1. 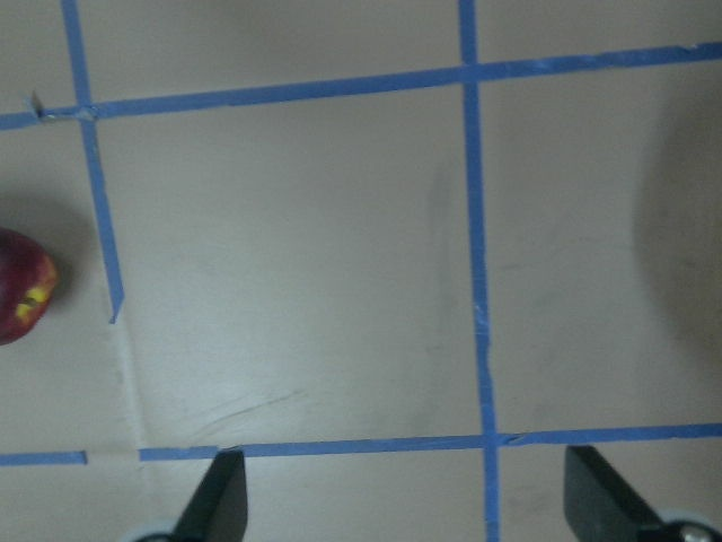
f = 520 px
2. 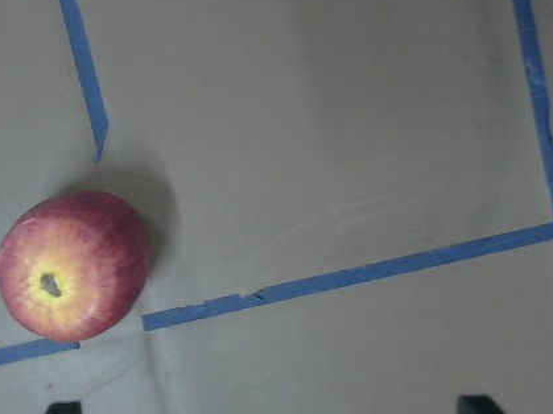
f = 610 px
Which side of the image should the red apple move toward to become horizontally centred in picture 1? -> Right
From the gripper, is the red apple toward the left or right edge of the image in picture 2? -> Left
